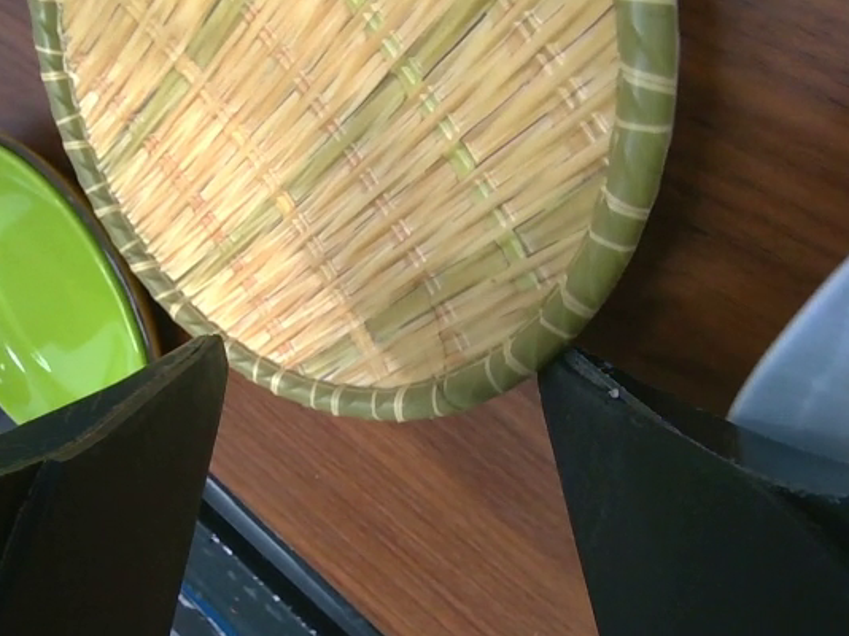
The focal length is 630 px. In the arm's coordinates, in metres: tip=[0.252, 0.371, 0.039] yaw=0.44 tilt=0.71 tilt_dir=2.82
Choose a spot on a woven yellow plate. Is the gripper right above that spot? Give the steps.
Woven yellow plate: pixel (363, 116)
Where the gripper would land: (407, 326)
Gap right in the picture ~ -0.015 m
Gap up in the picture ~ 0.050 m
Picture right, in the arm's axes = (cos(yaw), sin(yaw)) = (cos(0.44), sin(0.44)) = (0.905, 0.426)
Picture up, in the arm's axes = (-sin(yaw), cos(yaw)) = (-0.426, 0.905)
Move = gap right * picture right + gap up * picture up = -0.015 * (0.905, 0.426) + 0.050 * (-0.426, 0.905) = (-0.035, 0.039) m
New position = tip + move = (0.252, 0.371) + (-0.035, 0.039) = (0.217, 0.410) m
Distance to move = sqrt((-0.035)**2 + 0.039**2) = 0.052 m
Lined up (within 0.02 m)? 0.052 >= 0.02, so no
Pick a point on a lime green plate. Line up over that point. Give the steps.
Lime green plate: pixel (31, 288)
Where the gripper would land: (407, 326)
Gap right in the picture ~ -0.202 m
Gap up in the picture ~ -0.041 m (measured parallel to the ground, though from here the point appears above the landing spot)
Picture right, in the arm's axes = (cos(yaw), sin(yaw)) = (cos(0.44), sin(0.44)) = (0.905, 0.426)
Picture up, in the arm's axes = (-sin(yaw), cos(yaw)) = (-0.426, 0.905)
Move = gap right * picture right + gap up * picture up = -0.202 * (0.905, 0.426) + (-0.041) * (-0.426, 0.905) = (-0.165, -0.123) m
New position = tip + move = (0.252, 0.371) + (-0.165, -0.123) = (0.087, 0.248) m
Distance to move = sqrt((-0.165)**2 + (-0.123)**2) = 0.206 m
Lined up already (within 0.02 m)? 0.206 >= 0.02, so no
